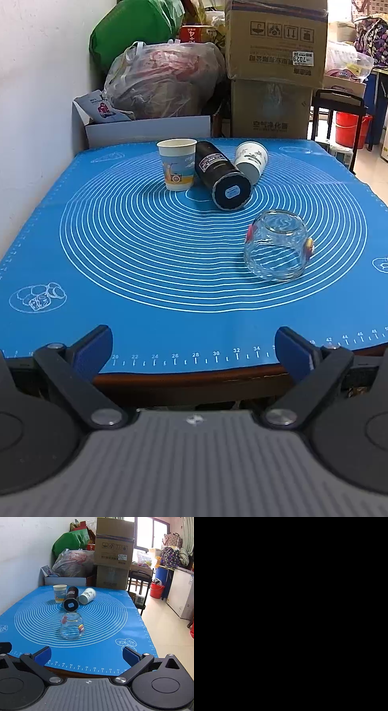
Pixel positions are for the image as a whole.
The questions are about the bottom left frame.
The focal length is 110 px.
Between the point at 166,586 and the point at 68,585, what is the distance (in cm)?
216.2

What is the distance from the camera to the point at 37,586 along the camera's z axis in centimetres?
77.0

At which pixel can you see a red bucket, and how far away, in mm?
(157, 590), 2103 mm

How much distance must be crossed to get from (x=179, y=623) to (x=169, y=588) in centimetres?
98.9

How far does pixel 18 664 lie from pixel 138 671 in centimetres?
9.3

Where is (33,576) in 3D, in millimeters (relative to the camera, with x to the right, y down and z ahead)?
(-461, -292, 698)

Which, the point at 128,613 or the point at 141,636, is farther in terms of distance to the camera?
the point at 128,613

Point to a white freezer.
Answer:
[184,591]

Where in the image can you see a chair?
(138, 582)

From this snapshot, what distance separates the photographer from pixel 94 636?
347 millimetres

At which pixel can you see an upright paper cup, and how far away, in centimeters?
(59, 593), 50.5 centimeters

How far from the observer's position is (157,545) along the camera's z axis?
229.4cm

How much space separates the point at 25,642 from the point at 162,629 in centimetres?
141.3

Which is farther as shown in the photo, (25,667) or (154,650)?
(154,650)

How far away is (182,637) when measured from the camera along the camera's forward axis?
109.6cm

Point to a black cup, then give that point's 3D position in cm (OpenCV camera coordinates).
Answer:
[71, 600], at (-10.3, -5.4, 44.8)

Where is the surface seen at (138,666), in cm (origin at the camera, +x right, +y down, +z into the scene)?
(3.1, 3.7, 7.1)

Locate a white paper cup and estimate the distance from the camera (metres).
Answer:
(87, 595), 0.524 metres

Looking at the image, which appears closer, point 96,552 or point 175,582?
point 96,552

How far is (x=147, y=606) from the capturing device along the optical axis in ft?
5.804

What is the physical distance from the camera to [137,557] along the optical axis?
2.727 ft

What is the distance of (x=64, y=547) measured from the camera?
82.8cm

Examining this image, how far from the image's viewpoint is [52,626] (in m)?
0.373
